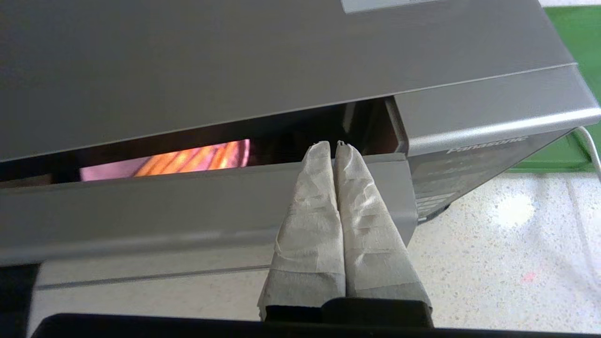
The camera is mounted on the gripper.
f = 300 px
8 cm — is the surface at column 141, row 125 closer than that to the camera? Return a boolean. False
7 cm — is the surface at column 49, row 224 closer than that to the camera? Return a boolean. False
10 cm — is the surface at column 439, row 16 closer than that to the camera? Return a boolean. False
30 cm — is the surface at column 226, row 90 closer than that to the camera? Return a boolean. True
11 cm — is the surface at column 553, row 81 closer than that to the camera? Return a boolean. False
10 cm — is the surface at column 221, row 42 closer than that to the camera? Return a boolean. False
